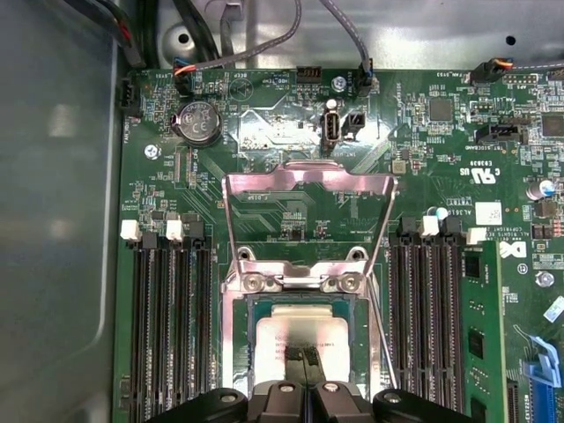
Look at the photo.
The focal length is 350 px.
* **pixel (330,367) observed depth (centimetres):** 15.8
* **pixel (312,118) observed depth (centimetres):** 17.7
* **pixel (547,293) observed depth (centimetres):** 17.0
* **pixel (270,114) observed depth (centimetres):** 17.7
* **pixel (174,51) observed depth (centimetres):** 19.6
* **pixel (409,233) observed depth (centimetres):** 16.0
